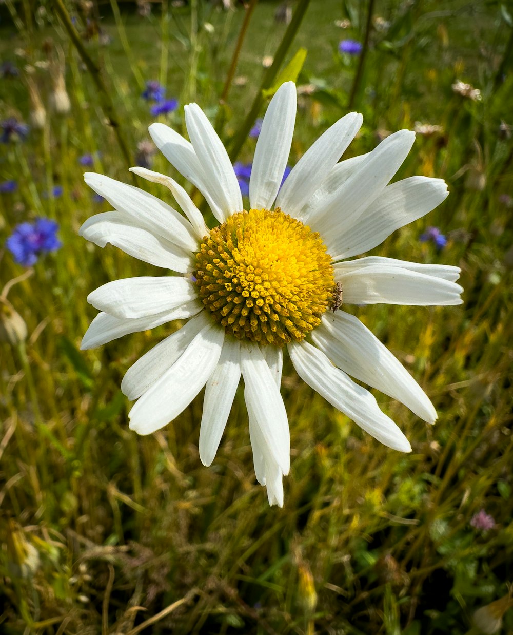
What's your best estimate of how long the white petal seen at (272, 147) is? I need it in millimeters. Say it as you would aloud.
Seventeen millimetres.

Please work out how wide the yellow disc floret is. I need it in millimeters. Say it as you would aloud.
Eighteen millimetres.

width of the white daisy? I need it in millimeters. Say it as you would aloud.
Forty-eight millimetres.

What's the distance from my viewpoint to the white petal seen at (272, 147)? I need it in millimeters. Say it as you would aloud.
Eighty-six millimetres.

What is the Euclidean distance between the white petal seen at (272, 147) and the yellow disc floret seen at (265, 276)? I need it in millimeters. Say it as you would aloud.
Seventeen millimetres.

